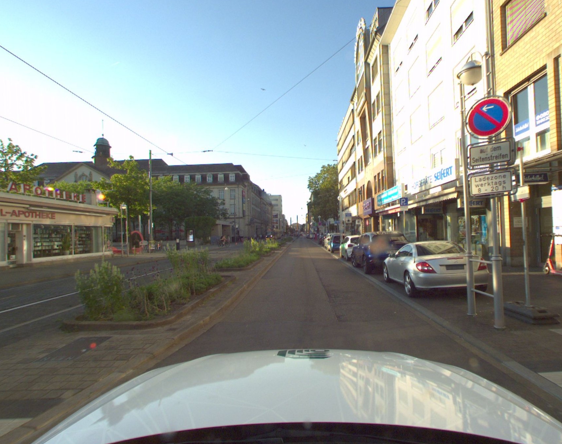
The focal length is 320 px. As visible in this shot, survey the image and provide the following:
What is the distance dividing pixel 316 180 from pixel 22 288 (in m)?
67.1

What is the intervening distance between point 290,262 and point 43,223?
50.3 ft

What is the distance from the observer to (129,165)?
35.3 meters

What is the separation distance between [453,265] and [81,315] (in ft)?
24.4

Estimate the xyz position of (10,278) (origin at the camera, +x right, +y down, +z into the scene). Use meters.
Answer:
(-11.69, 2.46, 14.53)

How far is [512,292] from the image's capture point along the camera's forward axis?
7032mm

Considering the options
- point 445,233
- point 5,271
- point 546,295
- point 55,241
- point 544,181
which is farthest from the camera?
point 55,241

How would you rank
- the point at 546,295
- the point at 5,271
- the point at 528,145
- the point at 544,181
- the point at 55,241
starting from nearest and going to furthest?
the point at 546,295, the point at 544,181, the point at 528,145, the point at 5,271, the point at 55,241

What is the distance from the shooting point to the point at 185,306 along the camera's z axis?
633 centimetres

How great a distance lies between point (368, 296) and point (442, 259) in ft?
6.39

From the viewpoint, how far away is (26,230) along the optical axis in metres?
19.4

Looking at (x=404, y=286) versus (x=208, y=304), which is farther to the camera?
(x=404, y=286)

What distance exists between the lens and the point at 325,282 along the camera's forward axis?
10.4 metres

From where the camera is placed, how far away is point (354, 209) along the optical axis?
4089 cm

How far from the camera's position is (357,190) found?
37771 mm

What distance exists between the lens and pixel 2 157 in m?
27.5

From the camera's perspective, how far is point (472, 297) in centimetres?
700

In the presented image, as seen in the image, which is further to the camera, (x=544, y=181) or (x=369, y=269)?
(x=369, y=269)

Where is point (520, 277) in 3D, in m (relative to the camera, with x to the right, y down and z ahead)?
(6.92, 1.58, 8.77)

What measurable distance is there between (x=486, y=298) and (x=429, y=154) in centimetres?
1312

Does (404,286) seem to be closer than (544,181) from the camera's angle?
Yes

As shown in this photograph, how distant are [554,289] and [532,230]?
4876 mm

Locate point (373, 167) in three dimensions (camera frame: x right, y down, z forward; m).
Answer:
(8.68, -4.96, 29.32)
